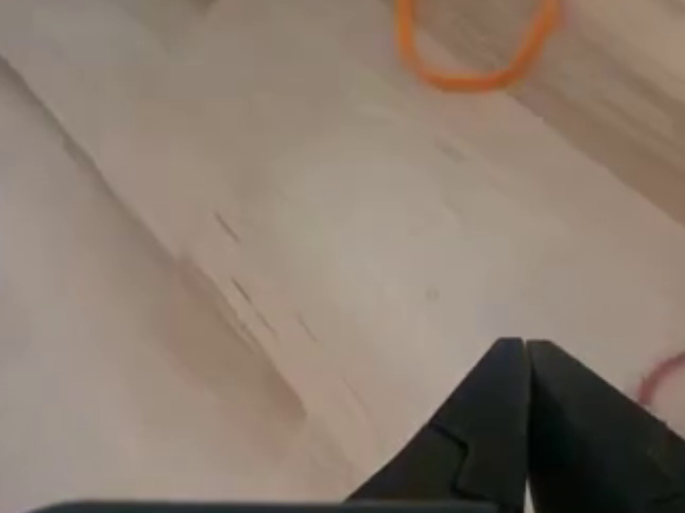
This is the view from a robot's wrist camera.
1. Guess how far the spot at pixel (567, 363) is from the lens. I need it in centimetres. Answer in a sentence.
The camera is 9.1cm from the spot at pixel (567, 363).
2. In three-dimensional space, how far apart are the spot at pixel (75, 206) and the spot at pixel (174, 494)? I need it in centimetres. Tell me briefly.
Roughly 11.4cm.
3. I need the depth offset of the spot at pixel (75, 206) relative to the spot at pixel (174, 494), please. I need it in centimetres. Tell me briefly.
Roughly 4.9cm farther from the camera.
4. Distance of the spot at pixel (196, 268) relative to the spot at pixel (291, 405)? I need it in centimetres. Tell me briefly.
6.0cm
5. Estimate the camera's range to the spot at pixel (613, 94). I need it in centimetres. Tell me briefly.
Maybe 18.5cm.
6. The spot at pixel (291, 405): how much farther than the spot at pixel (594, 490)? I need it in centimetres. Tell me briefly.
15.0cm.
